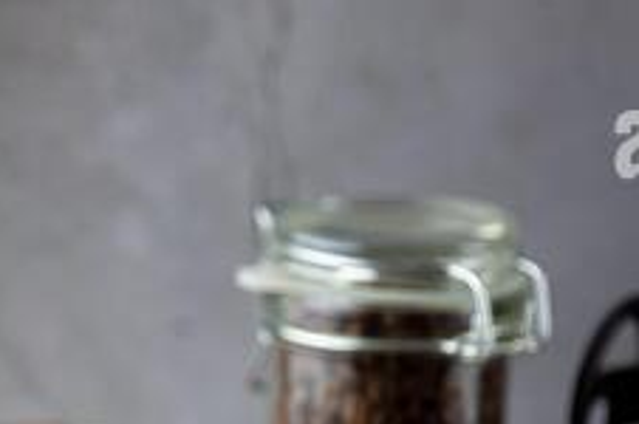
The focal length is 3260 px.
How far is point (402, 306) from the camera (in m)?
0.96
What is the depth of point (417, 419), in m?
0.97
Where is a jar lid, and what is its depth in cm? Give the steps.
Position in the image: (400, 275)
Opposite edges: (241, 269), (547, 292)
Apparent size = √((547 - 241)² + (292 - 269)²) = 307 px
True size ≈ 9.2 cm
Depth = focal length · true size / apparent size = 3260 · 9.2 / 307 = 97.7 cm
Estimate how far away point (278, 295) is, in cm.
99.2
